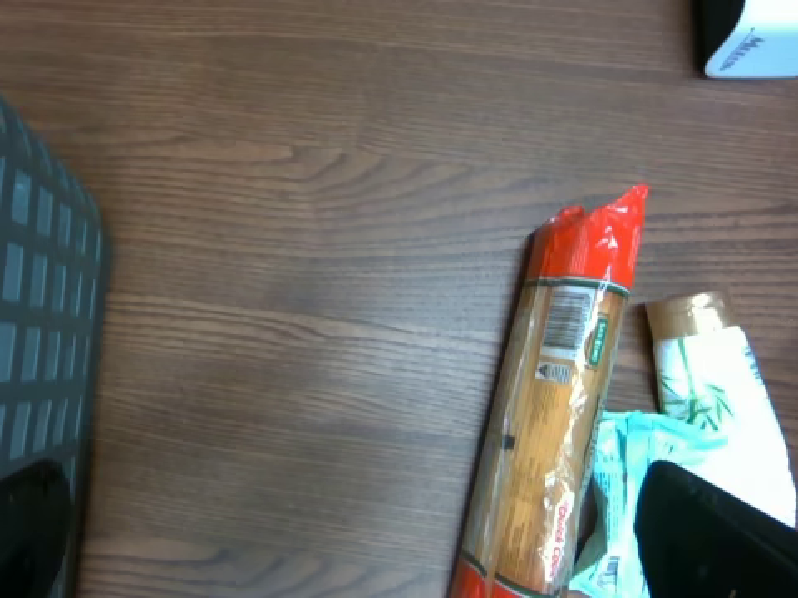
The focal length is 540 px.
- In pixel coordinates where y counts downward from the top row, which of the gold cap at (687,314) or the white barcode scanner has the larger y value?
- The gold cap
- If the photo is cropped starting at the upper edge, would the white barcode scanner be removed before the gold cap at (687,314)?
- Yes
